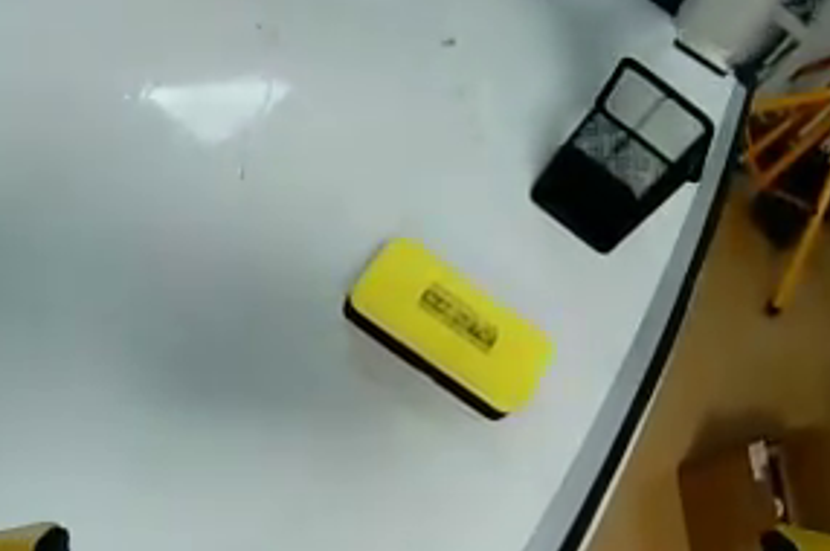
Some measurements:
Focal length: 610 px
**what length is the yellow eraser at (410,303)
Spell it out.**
One hundred seven millimetres.

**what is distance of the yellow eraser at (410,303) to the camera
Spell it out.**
Three hundred eighteen millimetres.

